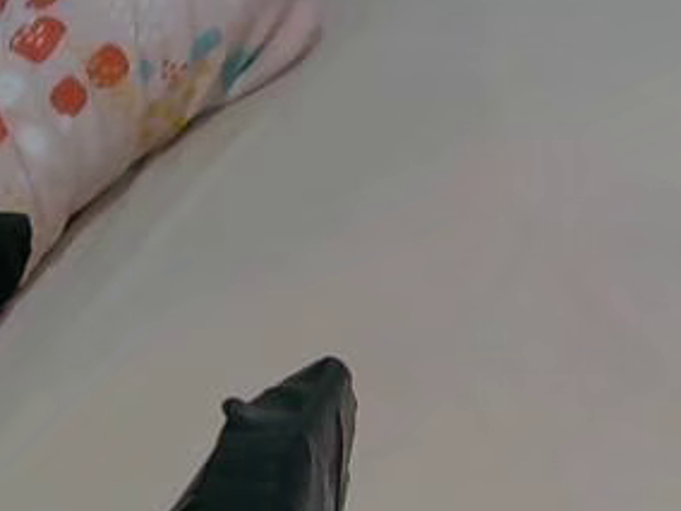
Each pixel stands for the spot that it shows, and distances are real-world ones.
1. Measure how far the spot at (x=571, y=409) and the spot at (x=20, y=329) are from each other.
Around 39.4 cm.
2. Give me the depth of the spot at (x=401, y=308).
Around 57.1 cm.
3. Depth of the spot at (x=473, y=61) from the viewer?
Around 78.3 cm.
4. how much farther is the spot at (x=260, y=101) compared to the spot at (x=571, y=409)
Around 36.4 cm.
